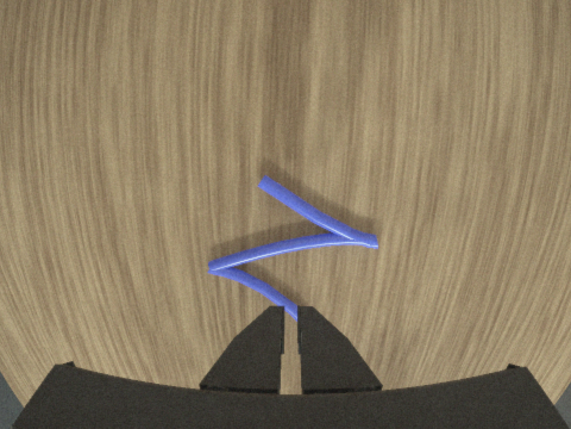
Operator: What left-right and up-down translation of the end effector aligns it with point (445, 125), leaving depth alone?
Options: 0.067m to the left; 0.068m down | 0.067m to the right; 0.068m up | 0.067m to the right; 0.068m down | 0.067m to the left; 0.068m up
Robot: 0.067m to the right; 0.068m up
Operator: What two moves in the plane at right angles to the fingers would put the TCP in line with point (311, 87)?
Options: 0.008m to the right; 0.081m down | 0.008m to the right; 0.081m up
Robot: 0.008m to the right; 0.081m up
Operator: Estimate the sideways and vertical offset of point (249, 188) from the gripper's line of sight.
Options: 0.018m to the left; 0.039m up | 0.018m to the left; 0.039m down
Robot: 0.018m to the left; 0.039m up
Operator: How far does the hand have to reach forward to get level with point (445, 125)?
Options: 0.012m | 0.031m | 0.019m | 0.050m
Robot: 0.031m
Operator: Tell me the along-axis distance from the gripper's tips to point (311, 87).
Options: 0.052m | 0.033m
Robot: 0.033m
Operator: How far forward is point (249, 188), measured from the fingertips along where the gripper points?
Options: 0.035m | 0.072m
Robot: 0.035m
